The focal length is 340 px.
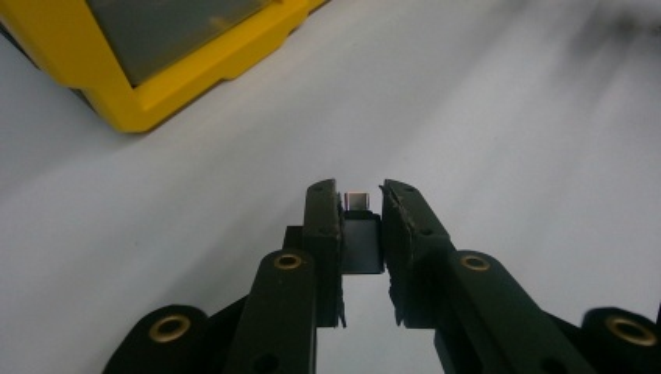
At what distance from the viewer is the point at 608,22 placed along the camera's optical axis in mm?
326

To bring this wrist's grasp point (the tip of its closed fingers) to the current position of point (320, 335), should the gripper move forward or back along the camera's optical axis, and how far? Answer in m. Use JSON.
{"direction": "forward", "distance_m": 0.054}

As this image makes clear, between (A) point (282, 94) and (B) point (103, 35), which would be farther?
(A) point (282, 94)

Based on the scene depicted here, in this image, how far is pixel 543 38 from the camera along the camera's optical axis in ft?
1.00

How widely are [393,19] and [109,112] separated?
23.0 cm

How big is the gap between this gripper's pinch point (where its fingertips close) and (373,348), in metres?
0.09

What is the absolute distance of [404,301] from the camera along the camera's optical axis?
0.08 meters

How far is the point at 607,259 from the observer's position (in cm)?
20.9

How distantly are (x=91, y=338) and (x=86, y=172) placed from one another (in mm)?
89

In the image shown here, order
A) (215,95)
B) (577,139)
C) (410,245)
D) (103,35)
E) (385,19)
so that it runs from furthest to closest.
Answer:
(385,19), (577,139), (215,95), (103,35), (410,245)

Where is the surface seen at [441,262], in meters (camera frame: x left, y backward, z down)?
(-0.024, -0.074, 0.016)

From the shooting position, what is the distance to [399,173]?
218 millimetres

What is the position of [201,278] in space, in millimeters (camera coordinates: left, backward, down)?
(66, -173, 47)

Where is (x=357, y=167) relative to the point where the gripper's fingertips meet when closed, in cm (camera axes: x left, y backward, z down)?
(-0.8, -10.2, -2.0)

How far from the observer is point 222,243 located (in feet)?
0.60

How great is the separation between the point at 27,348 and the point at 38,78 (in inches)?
6.25

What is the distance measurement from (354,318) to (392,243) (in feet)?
0.34

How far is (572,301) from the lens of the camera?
193mm

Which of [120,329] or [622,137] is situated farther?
[622,137]

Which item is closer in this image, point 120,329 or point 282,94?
point 120,329

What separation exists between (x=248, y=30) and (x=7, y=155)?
0.15 m

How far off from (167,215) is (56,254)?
0.05 meters

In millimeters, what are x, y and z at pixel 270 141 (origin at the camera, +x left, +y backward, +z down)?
(38, -216, -29)

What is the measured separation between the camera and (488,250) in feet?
0.66

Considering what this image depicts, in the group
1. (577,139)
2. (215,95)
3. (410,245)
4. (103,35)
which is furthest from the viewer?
(577,139)

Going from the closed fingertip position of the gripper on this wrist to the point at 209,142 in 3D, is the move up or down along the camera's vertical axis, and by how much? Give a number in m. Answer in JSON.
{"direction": "up", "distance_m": 0.035}

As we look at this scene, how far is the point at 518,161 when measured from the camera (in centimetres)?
23.6
